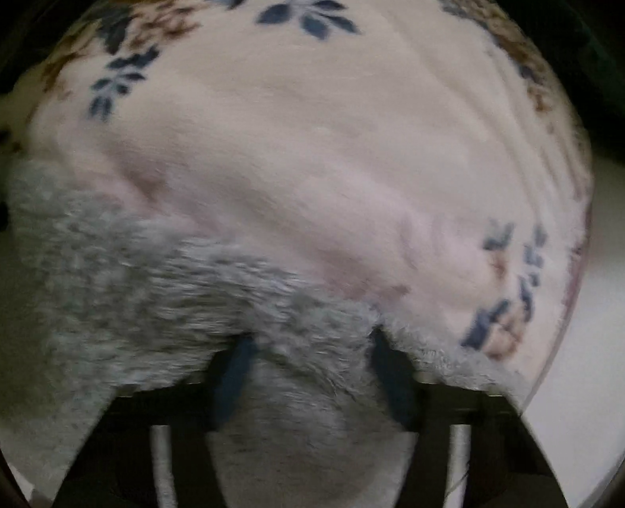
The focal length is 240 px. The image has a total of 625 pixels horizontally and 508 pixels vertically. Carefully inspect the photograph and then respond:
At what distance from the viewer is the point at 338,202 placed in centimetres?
10.3

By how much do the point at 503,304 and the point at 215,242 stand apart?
0.205 m

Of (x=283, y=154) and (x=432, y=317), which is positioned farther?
(x=432, y=317)

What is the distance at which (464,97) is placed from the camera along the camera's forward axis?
0.124 meters

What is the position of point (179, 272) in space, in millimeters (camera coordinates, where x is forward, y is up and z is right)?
(87, -7, -53)

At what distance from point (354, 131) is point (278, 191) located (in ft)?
0.164

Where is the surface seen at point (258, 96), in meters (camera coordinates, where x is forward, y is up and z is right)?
(0.094, 0.073, -0.025)

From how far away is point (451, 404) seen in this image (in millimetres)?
60

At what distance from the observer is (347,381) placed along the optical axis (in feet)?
0.336

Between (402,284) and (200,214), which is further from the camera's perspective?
(402,284)

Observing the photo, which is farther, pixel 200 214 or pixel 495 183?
pixel 495 183

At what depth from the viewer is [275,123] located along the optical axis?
0.316 feet

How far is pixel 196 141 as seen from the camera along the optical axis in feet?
0.278

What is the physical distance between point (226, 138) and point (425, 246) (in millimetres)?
108

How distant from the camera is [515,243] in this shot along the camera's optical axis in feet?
0.486

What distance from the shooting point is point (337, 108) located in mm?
105

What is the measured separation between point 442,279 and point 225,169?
0.409 ft

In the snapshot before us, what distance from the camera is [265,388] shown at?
0.094 meters

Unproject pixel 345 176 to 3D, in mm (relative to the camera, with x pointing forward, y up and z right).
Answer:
(105, 35, 15)

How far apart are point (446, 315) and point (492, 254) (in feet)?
0.193

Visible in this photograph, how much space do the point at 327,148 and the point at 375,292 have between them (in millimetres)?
72
